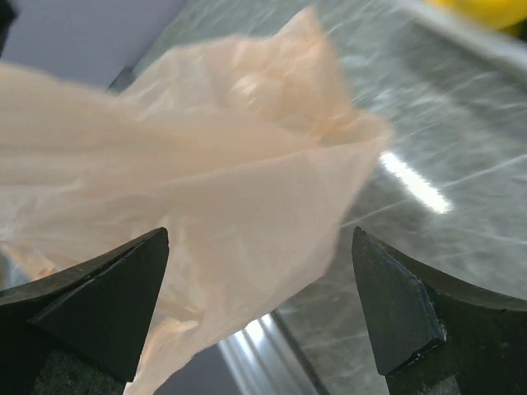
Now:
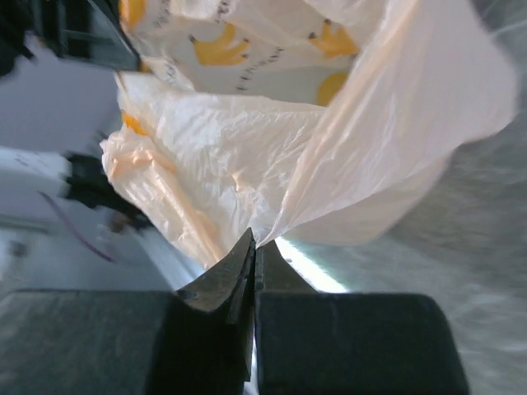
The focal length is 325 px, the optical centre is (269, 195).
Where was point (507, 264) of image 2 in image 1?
out of view
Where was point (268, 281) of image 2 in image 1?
on the gripper
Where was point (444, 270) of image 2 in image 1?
out of view
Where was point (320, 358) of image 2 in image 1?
on the gripper
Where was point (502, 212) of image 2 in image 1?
out of view
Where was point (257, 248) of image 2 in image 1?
on the gripper
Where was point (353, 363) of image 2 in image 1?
on the gripper
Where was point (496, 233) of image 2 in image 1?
out of view
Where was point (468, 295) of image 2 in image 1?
out of view
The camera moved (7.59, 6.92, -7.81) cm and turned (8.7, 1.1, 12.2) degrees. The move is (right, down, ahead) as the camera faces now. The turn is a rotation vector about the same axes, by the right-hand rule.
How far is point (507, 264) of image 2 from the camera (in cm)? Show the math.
In image 1: out of view, so can't triangulate
Depth: about 31.4 cm
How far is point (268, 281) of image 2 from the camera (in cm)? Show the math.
In image 1: it moves with the camera, so can't triangulate
Depth: about 8.6 cm
